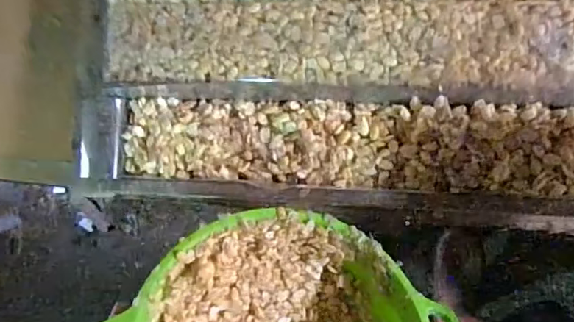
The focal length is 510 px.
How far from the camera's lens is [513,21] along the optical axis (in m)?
0.36

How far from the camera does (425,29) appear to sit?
14.56 inches

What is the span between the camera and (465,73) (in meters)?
0.36

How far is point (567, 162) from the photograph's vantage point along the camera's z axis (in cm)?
34.2

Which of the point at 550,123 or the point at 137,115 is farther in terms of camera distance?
the point at 137,115

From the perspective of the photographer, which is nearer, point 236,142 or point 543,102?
point 543,102

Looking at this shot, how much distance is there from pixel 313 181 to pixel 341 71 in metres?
0.08

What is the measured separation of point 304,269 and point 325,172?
0.09m

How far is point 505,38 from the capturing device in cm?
35.9

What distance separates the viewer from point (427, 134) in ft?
1.18

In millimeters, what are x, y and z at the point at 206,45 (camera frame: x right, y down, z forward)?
(-61, -88, 406)

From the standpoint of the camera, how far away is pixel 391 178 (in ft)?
1.22

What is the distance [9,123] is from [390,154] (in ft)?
1.67

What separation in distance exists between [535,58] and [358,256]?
0.19 meters

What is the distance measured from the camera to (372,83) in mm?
378

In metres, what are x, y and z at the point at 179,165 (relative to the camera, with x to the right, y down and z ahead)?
(-0.083, 0.005, 0.402)

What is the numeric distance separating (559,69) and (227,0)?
24.8cm

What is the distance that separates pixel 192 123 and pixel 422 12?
188 mm

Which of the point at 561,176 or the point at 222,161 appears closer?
the point at 561,176

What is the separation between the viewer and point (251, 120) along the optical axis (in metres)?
0.39

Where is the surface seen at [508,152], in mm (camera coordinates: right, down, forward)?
(154, -5, 350)
